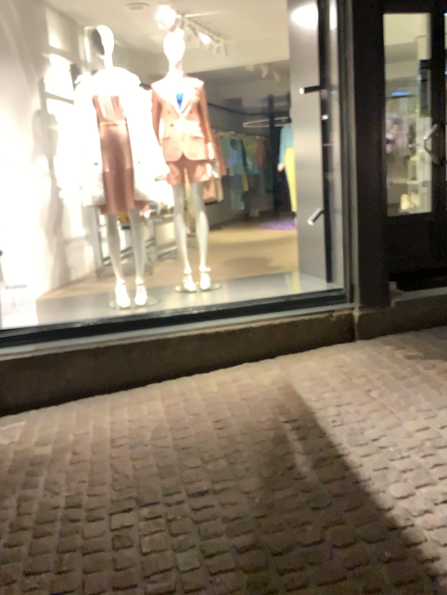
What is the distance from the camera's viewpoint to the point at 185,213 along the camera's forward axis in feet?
14.7

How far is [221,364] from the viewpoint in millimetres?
3927

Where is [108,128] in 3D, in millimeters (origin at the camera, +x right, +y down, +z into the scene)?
(-768, -1130, 3909)

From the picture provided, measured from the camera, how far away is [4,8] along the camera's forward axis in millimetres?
4479

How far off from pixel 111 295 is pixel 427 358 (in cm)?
212

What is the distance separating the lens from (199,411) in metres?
3.32

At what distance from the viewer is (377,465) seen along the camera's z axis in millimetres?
2516

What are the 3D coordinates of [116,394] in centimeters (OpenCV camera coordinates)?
(-67, 61, 373)

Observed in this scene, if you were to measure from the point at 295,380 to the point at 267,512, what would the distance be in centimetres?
130

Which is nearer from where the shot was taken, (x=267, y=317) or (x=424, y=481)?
(x=424, y=481)

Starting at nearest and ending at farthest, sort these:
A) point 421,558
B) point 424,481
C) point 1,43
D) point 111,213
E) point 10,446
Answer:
point 421,558 → point 424,481 → point 10,446 → point 111,213 → point 1,43

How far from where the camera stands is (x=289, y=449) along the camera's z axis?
9.06ft

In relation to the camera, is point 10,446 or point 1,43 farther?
point 1,43

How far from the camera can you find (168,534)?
2.26m

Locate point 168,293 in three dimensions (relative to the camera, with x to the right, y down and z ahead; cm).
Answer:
(-40, -3, 433)

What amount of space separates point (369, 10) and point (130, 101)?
168cm

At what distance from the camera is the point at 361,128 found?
3.88 m

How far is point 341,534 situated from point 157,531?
0.69 metres

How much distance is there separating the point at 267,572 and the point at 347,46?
10.7 feet

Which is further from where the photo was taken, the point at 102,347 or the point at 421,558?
the point at 102,347

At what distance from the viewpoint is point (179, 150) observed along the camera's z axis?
4376mm

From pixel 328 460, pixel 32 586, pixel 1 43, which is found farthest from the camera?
pixel 1 43

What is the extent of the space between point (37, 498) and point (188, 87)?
10.2ft
